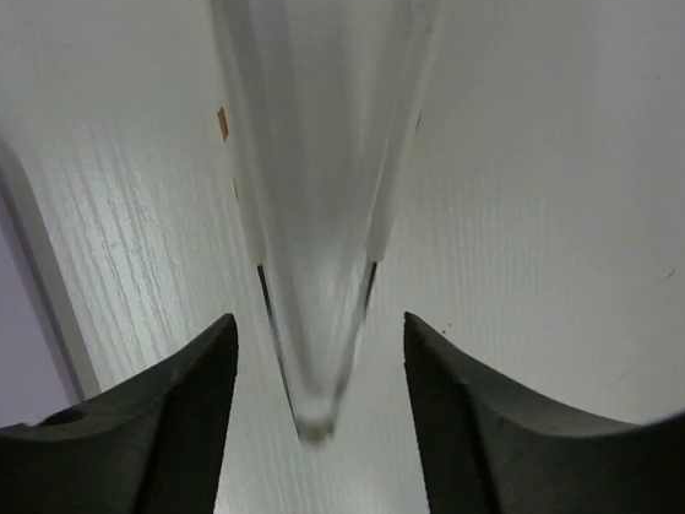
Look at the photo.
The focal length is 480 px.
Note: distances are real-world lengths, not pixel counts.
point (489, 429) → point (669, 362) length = 212 millimeters.
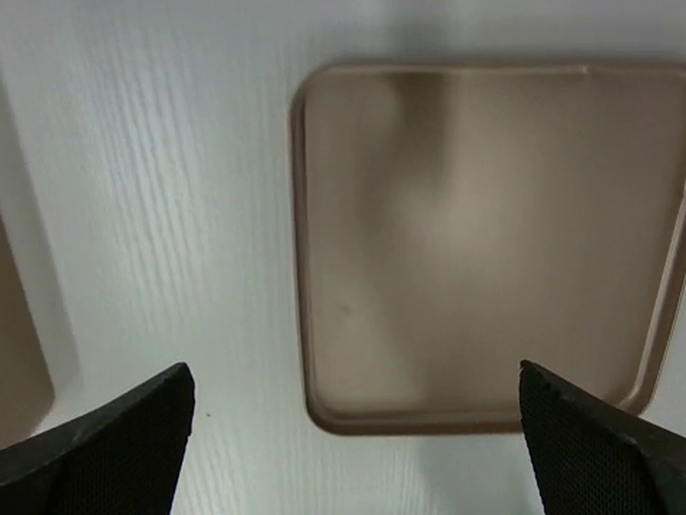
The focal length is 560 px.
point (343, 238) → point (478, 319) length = 80 millimeters.
